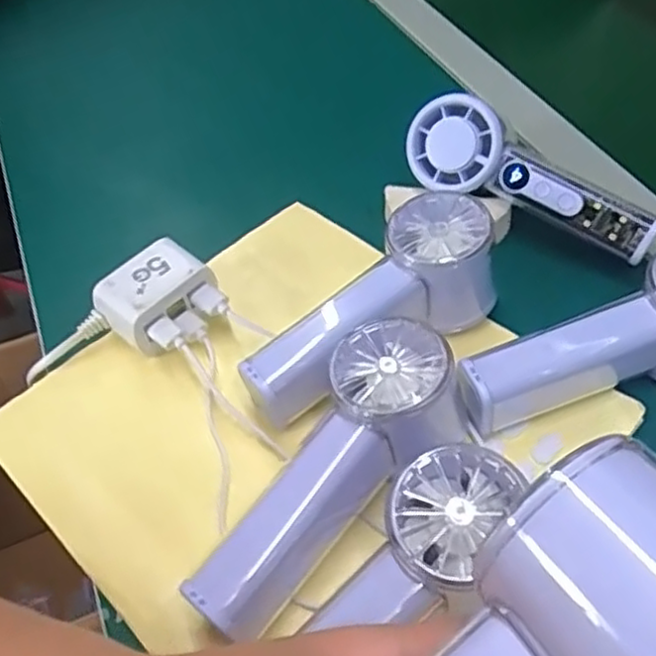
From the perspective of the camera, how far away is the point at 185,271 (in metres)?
0.38

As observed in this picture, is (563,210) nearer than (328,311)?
No

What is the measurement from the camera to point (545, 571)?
15.6cm

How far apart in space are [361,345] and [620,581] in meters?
0.19

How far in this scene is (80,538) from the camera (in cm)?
32.5

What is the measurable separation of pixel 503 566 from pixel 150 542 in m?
0.21

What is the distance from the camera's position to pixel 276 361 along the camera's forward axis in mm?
335

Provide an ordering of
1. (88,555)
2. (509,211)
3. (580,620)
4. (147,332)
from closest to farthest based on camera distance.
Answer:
(580,620)
(88,555)
(147,332)
(509,211)

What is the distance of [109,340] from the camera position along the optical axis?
15.86 inches

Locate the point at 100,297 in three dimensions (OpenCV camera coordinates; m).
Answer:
(-0.126, -0.017, 0.384)

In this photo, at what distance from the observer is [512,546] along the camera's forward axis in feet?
0.53

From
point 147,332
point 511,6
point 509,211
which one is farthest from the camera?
point 511,6

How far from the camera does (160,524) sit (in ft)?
1.08

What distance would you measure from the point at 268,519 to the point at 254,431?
8.4 cm

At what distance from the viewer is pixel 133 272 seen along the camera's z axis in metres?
0.38

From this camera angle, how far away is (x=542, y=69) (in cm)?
172.4

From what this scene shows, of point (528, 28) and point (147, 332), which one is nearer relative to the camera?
point (147, 332)

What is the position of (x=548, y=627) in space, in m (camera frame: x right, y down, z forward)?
(0.049, 0.067, 0.155)

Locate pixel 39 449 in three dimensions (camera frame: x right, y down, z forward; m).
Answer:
(-0.149, 0.063, 0.358)

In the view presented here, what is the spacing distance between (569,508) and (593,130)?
1.95 metres

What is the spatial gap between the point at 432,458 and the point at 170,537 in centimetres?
13.5

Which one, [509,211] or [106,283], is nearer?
[106,283]

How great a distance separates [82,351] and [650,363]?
305 mm
